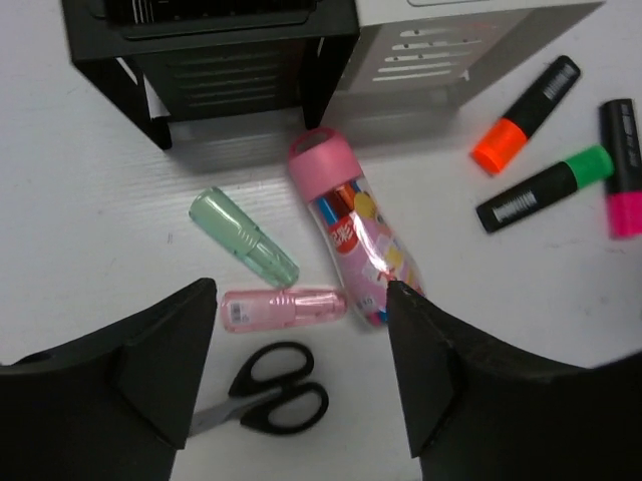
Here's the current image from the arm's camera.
- How far are the pink tube seen at (351, 242) and the pale green capsule seen at (243, 237) from each other?
- Straight line: 72 millimeters.
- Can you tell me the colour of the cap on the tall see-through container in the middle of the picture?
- The cap is pink.
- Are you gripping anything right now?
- No, my gripper is open and isn't holding anything.
- Estimate depth: the spot at pixel (151, 396).
- Roughly 93 millimeters from the viewpoint.
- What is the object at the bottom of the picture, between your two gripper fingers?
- A pair of scissors
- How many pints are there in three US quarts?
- There are six pints in three US quarts.
- From the camera's viewpoint, is the spot at pixel (631, 151) closer in than the spot at pixel (111, 73)? (yes/no)
- no
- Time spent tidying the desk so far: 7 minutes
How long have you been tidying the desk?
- I've been tidying the desk for 7 minutes so far.
